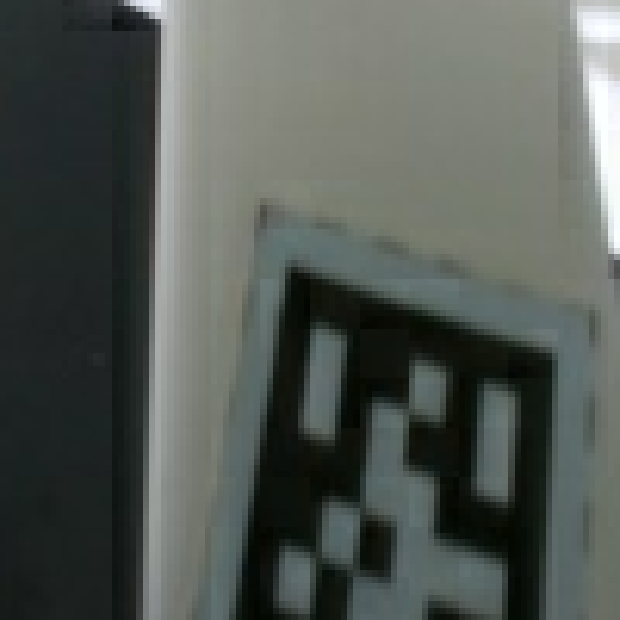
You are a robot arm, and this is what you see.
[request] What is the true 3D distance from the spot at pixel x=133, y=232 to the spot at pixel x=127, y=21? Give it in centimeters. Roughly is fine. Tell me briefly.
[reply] 4 cm
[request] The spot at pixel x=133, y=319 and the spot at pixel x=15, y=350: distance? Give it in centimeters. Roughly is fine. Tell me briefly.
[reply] That's roughly 4 cm.
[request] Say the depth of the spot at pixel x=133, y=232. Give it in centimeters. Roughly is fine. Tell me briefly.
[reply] About 22 cm from the camera.
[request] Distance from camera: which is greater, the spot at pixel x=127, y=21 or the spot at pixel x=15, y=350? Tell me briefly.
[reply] The spot at pixel x=15, y=350, I'd say.
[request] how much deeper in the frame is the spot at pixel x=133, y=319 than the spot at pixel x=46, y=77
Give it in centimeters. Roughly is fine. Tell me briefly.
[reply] 3 cm, approximately.
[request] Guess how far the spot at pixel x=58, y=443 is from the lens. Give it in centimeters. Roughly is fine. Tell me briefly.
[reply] Depth: 27 cm.
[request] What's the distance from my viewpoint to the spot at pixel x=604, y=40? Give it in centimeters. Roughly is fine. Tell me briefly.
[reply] The depth is 14 cm.
